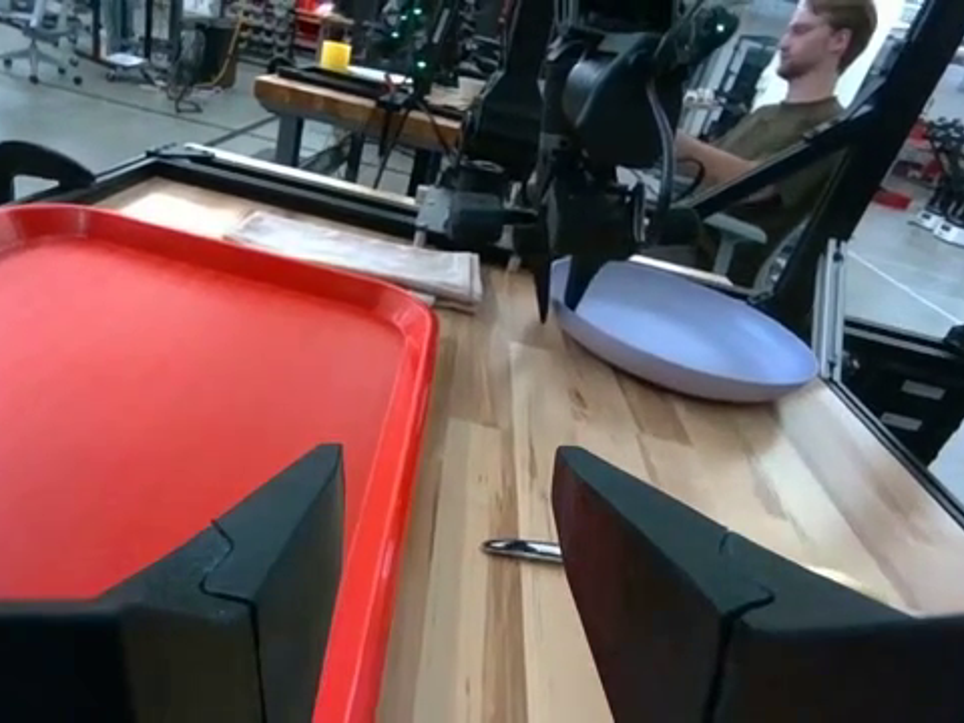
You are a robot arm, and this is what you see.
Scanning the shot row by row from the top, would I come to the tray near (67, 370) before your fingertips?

Yes

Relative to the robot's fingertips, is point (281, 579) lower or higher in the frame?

Lower

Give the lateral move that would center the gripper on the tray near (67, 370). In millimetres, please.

Left 206 millimetres

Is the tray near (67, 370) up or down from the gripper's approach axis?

Down

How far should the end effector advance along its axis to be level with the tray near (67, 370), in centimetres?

Approx. 25.9 centimetres

